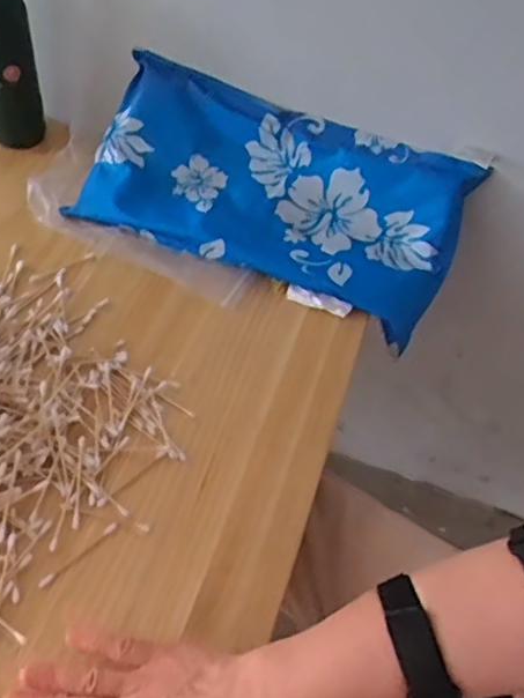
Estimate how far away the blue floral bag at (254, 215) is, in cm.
64.6
